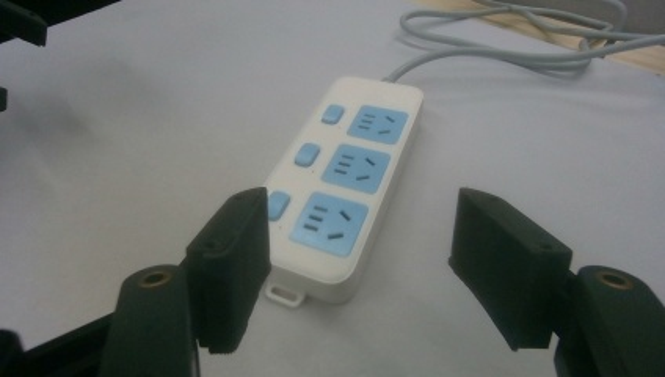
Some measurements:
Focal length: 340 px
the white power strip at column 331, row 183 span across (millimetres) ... 72
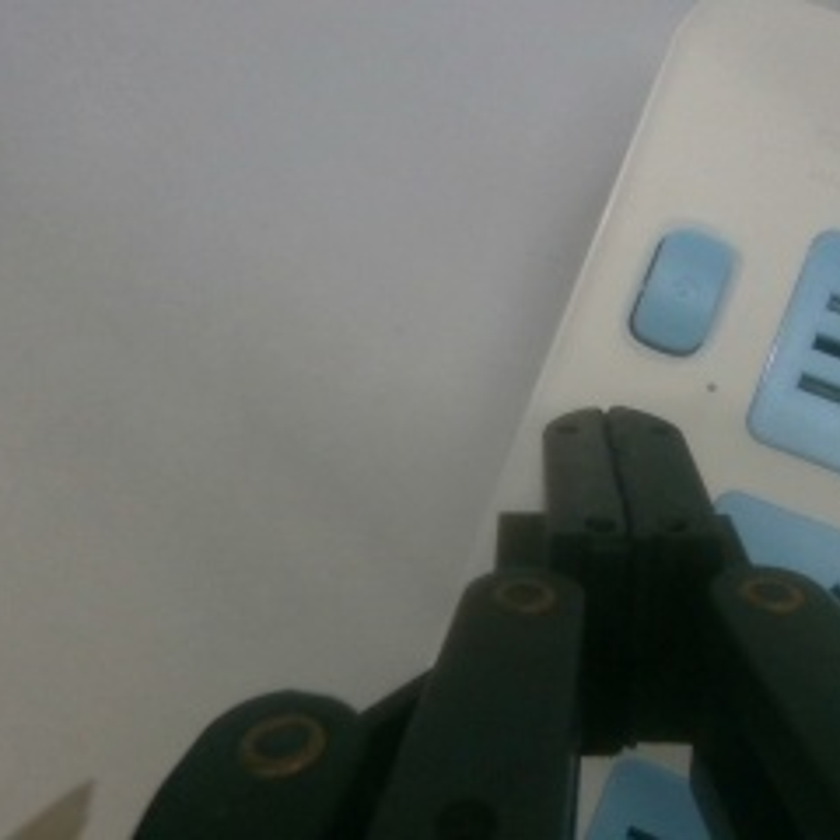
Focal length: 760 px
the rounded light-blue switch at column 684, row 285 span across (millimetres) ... 12
